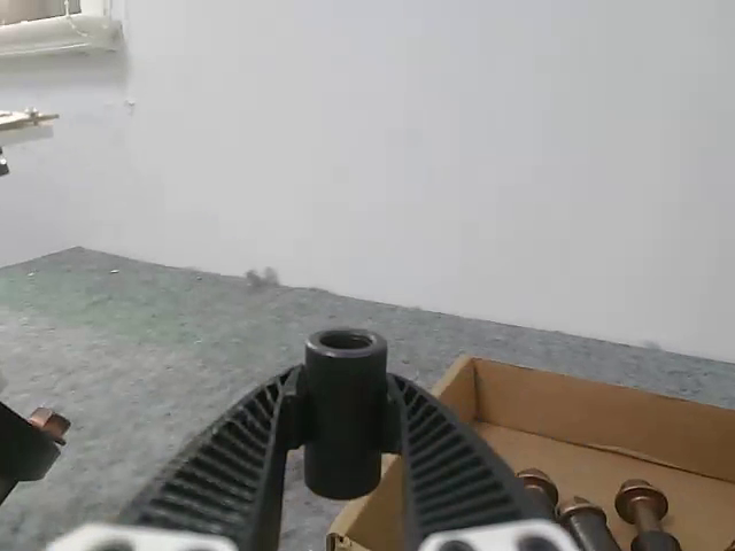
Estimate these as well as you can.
### How far does the sleeve at 345,408 lie from the point of view of this shot, in cm? Tell me briefly.
11.0 centimeters.

### Tell me how far it is between the sleeve at 345,408 and the point at 643,167. Measure in cm. Tell me briefly.
About 33.5 centimeters, straight-line.

### What's the camera-distance offset of the point at 261,35 beyond the point at 733,388, in cm? Tell me briefly.
13.5 centimeters.

### Of the two, the point at 623,293 and the point at 147,296, which is closest to the camera? Answer in a sentence.
The point at 623,293 is closer.

### Work out how far the point at 44,243 is from the camera's viewpoint. Measure in cm. Tell me briefly.
Close to 67.9 centimeters.

